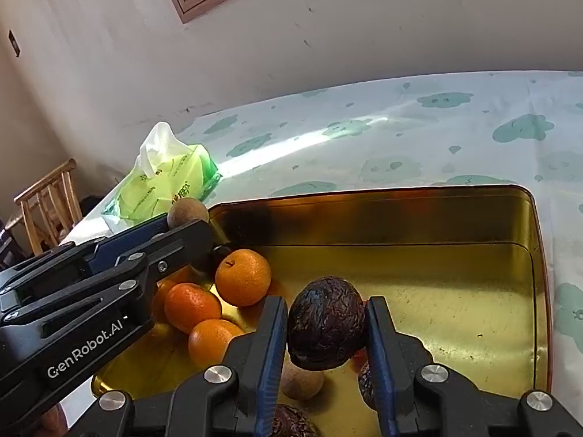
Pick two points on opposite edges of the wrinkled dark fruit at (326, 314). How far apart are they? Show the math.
True size ≈ 3.1 cm
Edge pixels: (326, 277), (326, 369)
Apparent size = 369 - 277 = 92 px
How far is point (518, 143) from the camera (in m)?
0.283
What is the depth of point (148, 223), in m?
0.179
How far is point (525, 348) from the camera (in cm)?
15.3
